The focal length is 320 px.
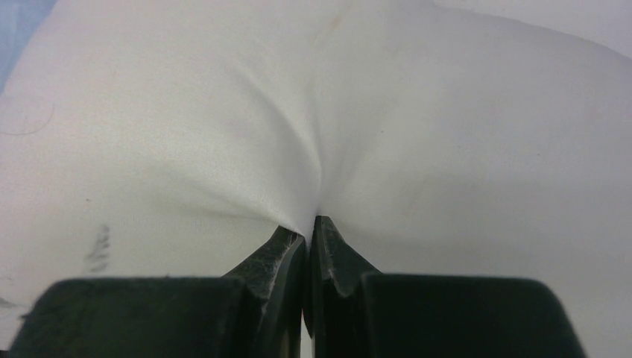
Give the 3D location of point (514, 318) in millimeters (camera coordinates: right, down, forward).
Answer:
(19, 14, 31)

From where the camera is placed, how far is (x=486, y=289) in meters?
0.033

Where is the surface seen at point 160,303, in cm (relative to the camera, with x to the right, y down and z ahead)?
(-1.5, 1.2, 3.2)

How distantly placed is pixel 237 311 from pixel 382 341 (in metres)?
0.017

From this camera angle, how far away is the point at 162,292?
0.033m

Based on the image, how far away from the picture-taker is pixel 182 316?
0.031 metres

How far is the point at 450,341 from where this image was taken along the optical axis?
3.0cm

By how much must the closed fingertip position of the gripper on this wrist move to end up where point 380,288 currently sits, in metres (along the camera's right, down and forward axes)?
(0.010, -0.007, -0.116)

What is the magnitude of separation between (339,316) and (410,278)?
0.064 feet

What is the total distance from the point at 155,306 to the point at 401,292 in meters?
0.025

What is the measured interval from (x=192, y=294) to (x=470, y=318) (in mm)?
27

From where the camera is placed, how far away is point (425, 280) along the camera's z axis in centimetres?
3.4

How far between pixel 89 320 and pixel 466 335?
0.118ft

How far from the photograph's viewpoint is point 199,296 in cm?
3.2

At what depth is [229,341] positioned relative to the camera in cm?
3.3

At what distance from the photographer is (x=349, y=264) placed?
8.5cm

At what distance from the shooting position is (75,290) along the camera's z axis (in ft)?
0.107

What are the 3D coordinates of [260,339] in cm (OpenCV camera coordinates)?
(-0.9, 2.6, 5.2)

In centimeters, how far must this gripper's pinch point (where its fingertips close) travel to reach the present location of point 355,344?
11.0
